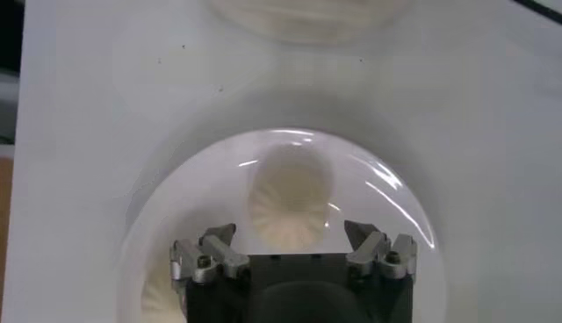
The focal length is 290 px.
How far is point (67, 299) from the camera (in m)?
0.286
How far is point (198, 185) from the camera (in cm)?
28.0
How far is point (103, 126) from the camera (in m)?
0.294
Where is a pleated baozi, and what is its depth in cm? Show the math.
Position in the image: (290, 204)
Opposite edges: (249, 195), (328, 201)
Span in the image = sqrt((328 - 249)^2 + (201 - 195)^2) = 79 px
True span: about 7.5 cm
Distance from the camera = focal length * true span / span in the image = 290 * 7.5 / 79 = 27.5 cm
